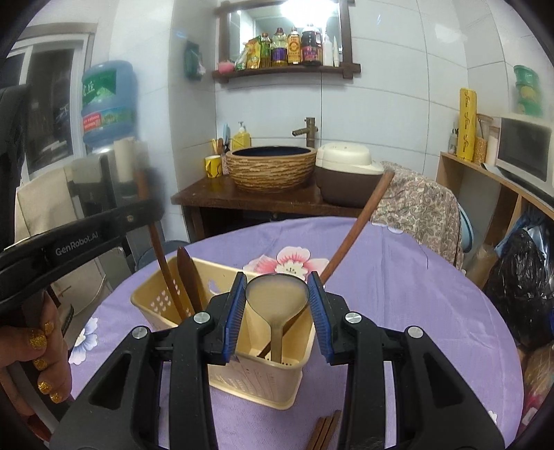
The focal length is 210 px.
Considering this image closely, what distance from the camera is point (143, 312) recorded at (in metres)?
0.13

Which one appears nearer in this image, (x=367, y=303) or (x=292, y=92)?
(x=367, y=303)

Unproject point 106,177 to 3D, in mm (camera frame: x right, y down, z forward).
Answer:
(-653, -177, 603)

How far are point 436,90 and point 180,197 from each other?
4.494ft

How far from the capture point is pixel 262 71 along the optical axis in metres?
0.85

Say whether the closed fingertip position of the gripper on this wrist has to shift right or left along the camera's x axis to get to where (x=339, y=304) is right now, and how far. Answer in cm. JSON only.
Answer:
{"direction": "right", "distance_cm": 2.7}

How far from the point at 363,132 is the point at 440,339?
0.99 meters

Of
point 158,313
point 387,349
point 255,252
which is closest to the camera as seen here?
point 387,349

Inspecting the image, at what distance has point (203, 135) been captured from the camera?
994 millimetres

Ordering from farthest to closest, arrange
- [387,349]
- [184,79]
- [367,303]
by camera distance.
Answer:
[184,79] → [367,303] → [387,349]

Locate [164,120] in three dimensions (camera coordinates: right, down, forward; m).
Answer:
(-0.473, -0.435, 0.731)

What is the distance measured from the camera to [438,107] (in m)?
0.76

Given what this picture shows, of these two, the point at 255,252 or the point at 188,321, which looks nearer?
the point at 188,321

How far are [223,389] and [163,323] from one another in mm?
143

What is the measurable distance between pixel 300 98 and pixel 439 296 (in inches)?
40.15

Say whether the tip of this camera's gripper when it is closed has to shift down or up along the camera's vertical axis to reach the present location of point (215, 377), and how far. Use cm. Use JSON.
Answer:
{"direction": "down", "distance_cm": 12.4}

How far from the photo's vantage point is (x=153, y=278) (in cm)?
15.9

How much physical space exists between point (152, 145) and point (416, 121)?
129.8 cm

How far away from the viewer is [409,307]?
284 mm

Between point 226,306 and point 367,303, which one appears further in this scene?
point 367,303

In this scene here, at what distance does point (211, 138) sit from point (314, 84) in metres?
0.62

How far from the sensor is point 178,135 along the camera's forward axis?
0.81 metres

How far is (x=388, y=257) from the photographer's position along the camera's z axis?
39.9 centimetres

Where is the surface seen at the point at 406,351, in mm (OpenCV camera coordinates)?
(48, 47, 58)

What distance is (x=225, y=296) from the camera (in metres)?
0.10

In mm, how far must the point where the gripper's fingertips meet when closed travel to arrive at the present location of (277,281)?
11

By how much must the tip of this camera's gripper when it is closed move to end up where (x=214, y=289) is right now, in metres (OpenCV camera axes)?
(-0.061, 0.026, 0.061)
